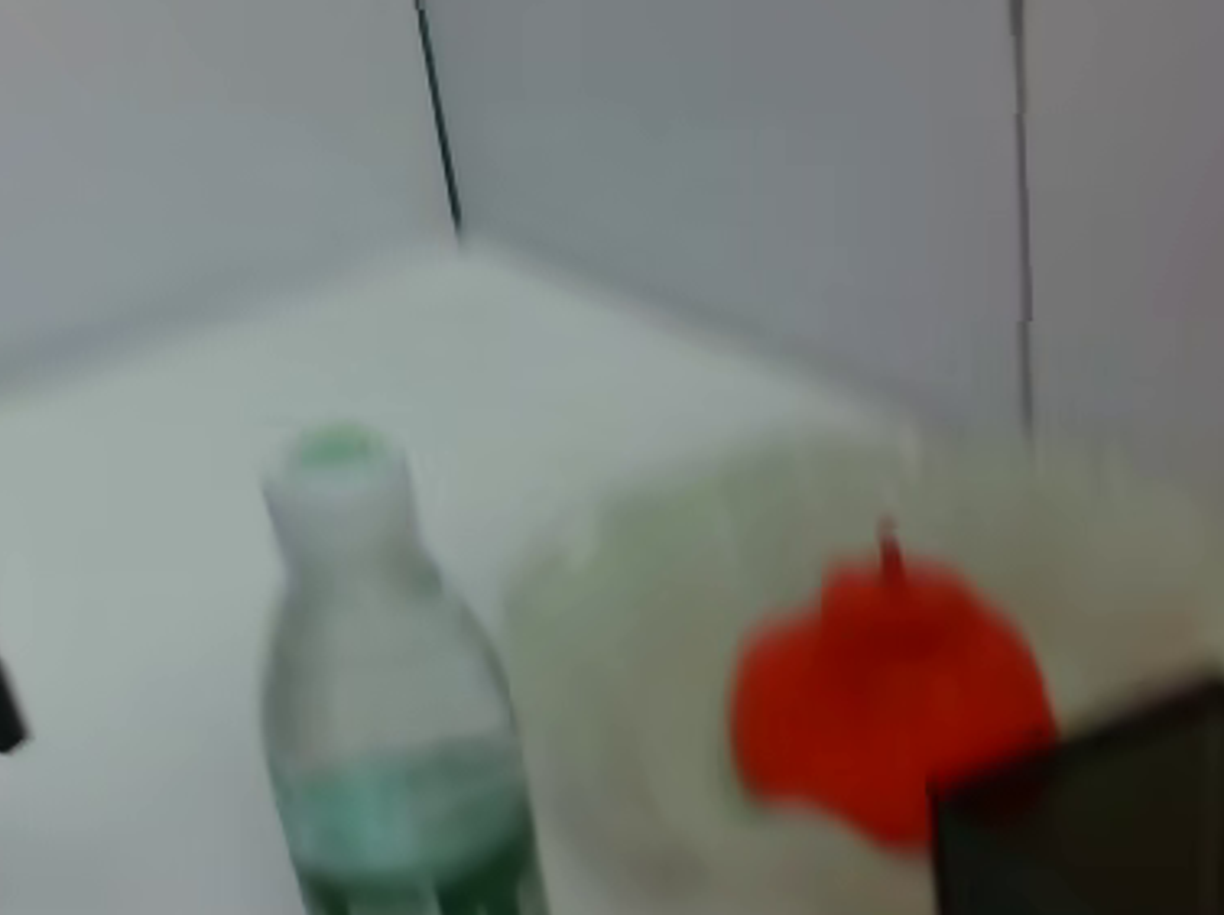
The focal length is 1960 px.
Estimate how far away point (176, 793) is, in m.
0.648
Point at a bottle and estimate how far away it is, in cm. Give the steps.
Position in the image: (391, 728)
Endpoints: (277, 803), (517, 744)
Size in pixels = sqrt((517 - 277)**2 + (803 - 744)**2) = 247 px
True size ~ 5.8 cm
Distance = focal length * true size / size in pixels = 1960 * 5.8 / 247 = 46.0 cm
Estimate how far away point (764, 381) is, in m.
0.834
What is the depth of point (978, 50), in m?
0.677
